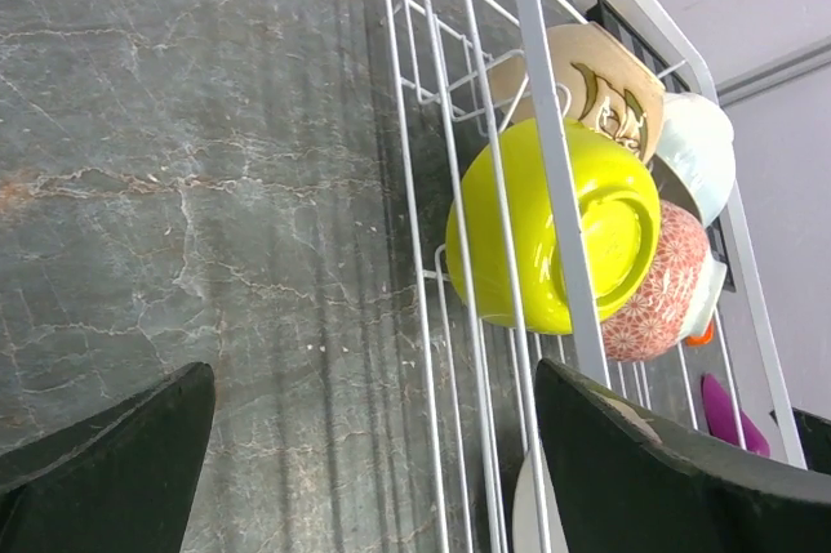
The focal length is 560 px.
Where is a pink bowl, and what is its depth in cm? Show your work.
Position in the image: (641, 329)
Endpoints: (629, 360), (697, 219)
Apparent size = sqrt((697 - 629)**2 + (360 - 219)**2) = 157 px
Real size ~ 9.3 cm
Depth = focal length * real size / apparent size = 560 * 9.3 / 157 = 33.2 cm
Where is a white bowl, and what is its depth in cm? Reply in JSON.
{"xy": [694, 151], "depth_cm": 36.7}
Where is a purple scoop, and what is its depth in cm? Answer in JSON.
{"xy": [718, 400], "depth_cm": 62.2}
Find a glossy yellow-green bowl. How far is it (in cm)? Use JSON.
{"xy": [614, 187], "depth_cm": 24.2}
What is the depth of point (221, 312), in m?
0.225
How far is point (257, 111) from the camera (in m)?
0.260
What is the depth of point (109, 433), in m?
0.095
